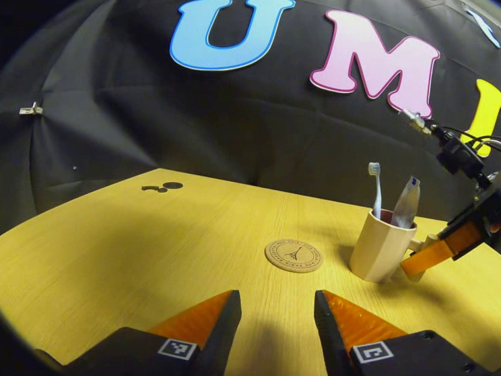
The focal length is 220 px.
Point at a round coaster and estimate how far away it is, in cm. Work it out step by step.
Pixel: (293, 255)
Endpoints: (264, 248), (322, 263)
Span in the image = sqrt((322 - 264)^2 + (263 - 248)^2) = 60 px
Real span: about 9.0 cm
Distance = focal length * real span / span in the image = 220 * 9.0 / 60 = 33.0 cm
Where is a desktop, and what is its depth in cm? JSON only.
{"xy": [135, 254], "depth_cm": 23.5}
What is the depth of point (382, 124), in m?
0.49
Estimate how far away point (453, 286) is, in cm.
25.7
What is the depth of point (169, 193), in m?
0.45
